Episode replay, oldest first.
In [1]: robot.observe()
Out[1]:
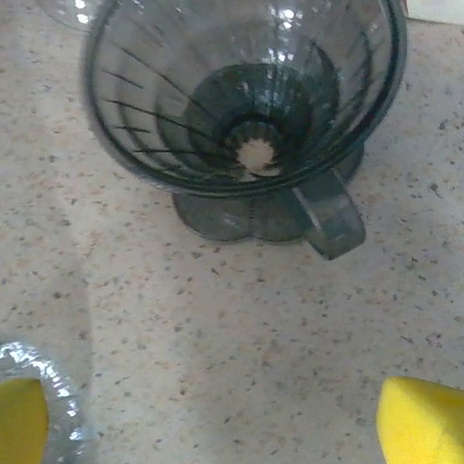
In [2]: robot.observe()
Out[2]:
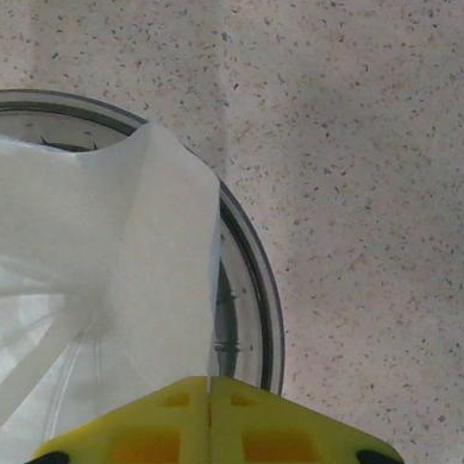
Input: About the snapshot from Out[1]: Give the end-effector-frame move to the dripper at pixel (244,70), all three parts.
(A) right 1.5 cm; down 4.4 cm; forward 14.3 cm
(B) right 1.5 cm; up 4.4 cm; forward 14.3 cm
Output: B
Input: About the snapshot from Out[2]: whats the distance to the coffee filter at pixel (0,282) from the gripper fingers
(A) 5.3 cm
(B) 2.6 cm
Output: A
